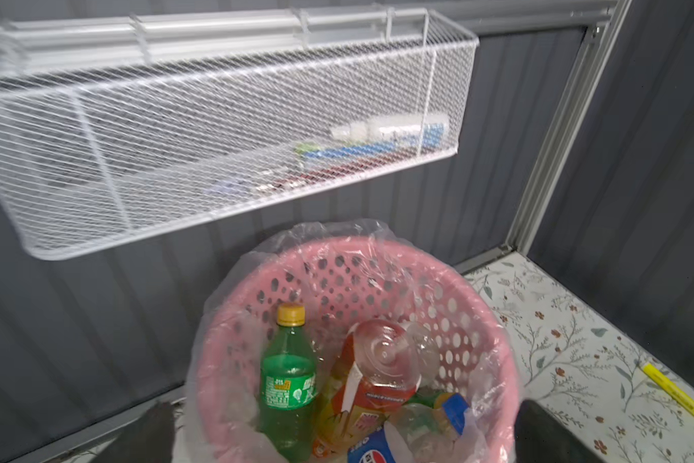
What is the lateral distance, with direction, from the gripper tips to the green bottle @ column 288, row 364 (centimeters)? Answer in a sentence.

The arm's lateral step to align the jaws with the green bottle @ column 288, row 364 is 4.9 cm left.

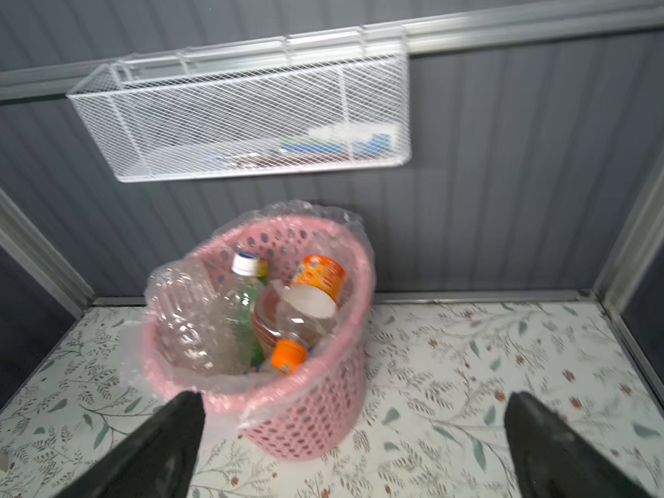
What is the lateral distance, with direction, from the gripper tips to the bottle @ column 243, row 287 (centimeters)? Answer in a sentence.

The arm's lateral step to align the jaws with the bottle @ column 243, row 287 is 14.8 cm left.

